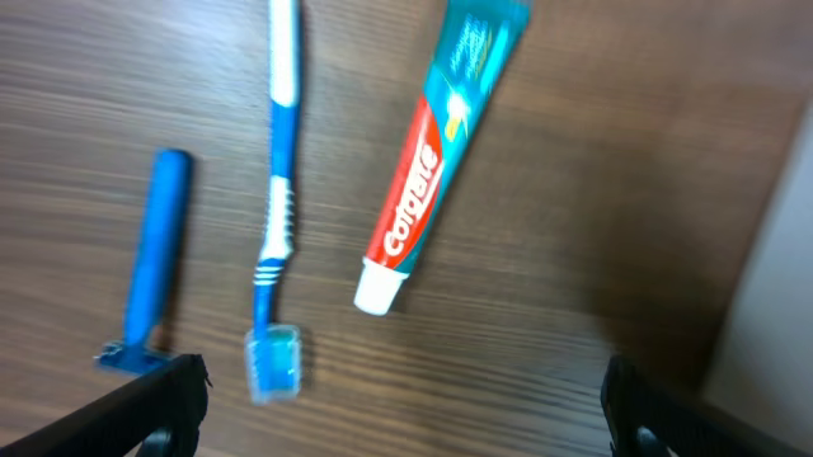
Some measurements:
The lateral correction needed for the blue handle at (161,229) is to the left.
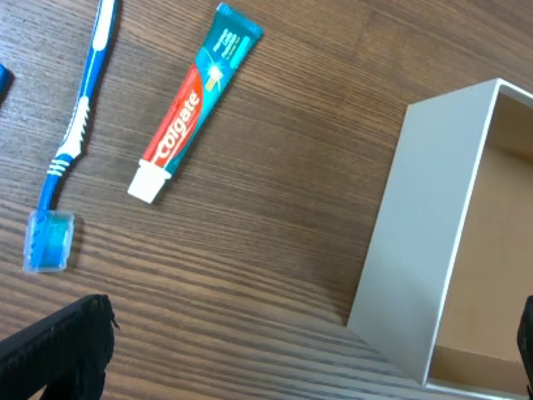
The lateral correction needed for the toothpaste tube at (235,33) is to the left.
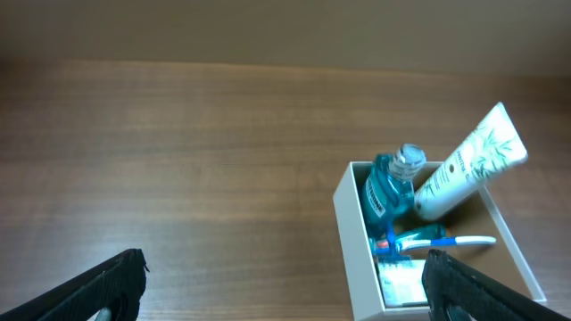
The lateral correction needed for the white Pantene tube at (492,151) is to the right.
